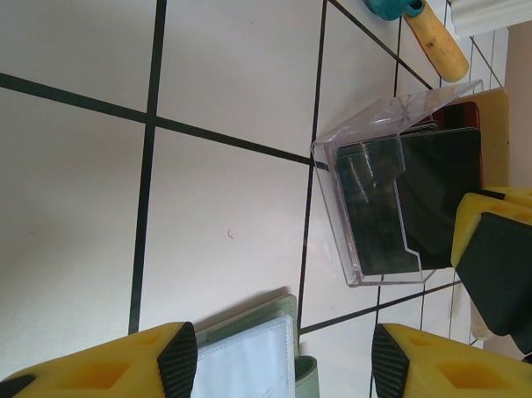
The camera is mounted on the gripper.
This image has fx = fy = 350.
Q1. how far do I still have to push forward to be even with the unfolded card holder at (x=241, y=364)
A rough figure will do.
A1. 40 millimetres

Q2. how much to move the arm left or right and up or down so it lines up with the unfolded card holder at (x=241, y=364)
A rough figure will do.
A2. left 19 millimetres, down 59 millimetres

